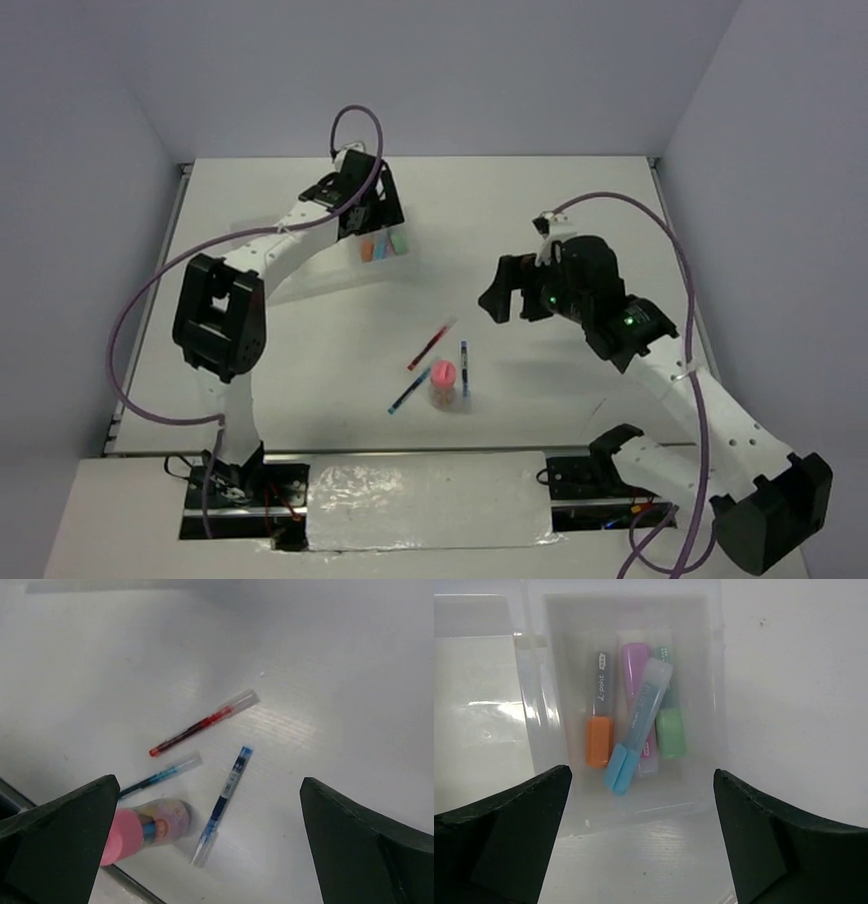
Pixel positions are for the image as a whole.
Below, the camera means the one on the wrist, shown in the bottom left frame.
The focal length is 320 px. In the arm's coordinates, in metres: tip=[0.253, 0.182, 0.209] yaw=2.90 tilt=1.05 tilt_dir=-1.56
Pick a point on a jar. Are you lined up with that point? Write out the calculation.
Jar: at (142, 827)
Spot straight below the gripper: (290, 783)
Offset right in the image ≈ -0.110 m
Offset up in the image ≈ -0.038 m
Image right, in the arm's axes = (cos(yaw), sin(yaw)) = (cos(2.90), sin(2.90)) = (-0.971, 0.239)
Image up, in the arm's axes = (-sin(yaw), cos(yaw)) = (-0.239, -0.971)
Move = offset right × image right + offset up × image up = -0.110 × (-0.971, 0.239) + (-0.038) × (-0.239, -0.971) = (0.116, 0.011) m
Goal = tip + move = (0.253, 0.182) + (0.116, 0.011) = (0.369, 0.193) m
Length of the move = √(0.116² + 0.011²) = 0.117 m
Lined up (within 0.02 m)? 0.117 ≥ 0.02, so no
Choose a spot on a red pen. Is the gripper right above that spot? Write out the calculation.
Red pen: at (205, 723)
Spot straight below the gripper: (290, 783)
Offset right in the image ≈ -0.090 m
Offset up in the image ≈ 0.066 m
Image right, in the arm's axes = (cos(yaw), sin(yaw)) = (cos(2.90), sin(2.90)) = (-0.971, 0.239)
Image up, in the arm's axes = (-sin(yaw), cos(yaw)) = (-0.239, -0.971)
Move = offset right × image right + offset up × image up = -0.090 × (-0.971, 0.239) + 0.066 × (-0.239, -0.971) = (0.072, -0.086) m
Goal = tip + move = (0.253, 0.182) + (0.072, -0.086) = (0.325, 0.096) m
Length of the move = √(0.072² + (-0.086)²) = 0.112 m
Lined up (within 0.02 m)? 0.112 ≥ 0.02, so no
